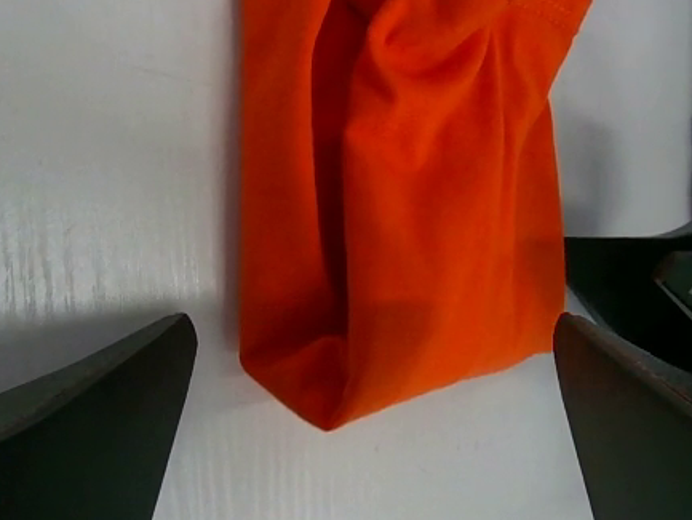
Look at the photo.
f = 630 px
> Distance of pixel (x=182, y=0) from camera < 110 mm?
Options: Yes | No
No
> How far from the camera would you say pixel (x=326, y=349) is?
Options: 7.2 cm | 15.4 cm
15.4 cm
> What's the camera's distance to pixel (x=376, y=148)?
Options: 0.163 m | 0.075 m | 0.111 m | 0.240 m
0.163 m
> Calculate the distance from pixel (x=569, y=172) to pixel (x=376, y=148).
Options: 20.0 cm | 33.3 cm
20.0 cm
